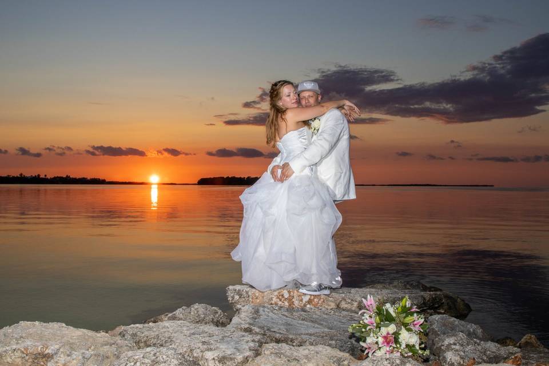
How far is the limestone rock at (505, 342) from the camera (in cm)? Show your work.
Edge pixels: (496, 341), (516, 341)
True size ~ 28.5 cm
Size in the image = 516 - 496 = 20 px
Focal length ~ 510 px
Distance from the camera = focal length * true size / size in the image = 510 * 28.5 / 20 = 726.8 cm
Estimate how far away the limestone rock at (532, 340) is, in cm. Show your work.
Edge pixels: (516, 345), (543, 345)
True size ~ 35.0 cm
Size in the image = 543 - 516 = 27 px
Distance from the camera = focal length * true size / size in the image = 510 * 35.0 / 27 = 661.1 cm
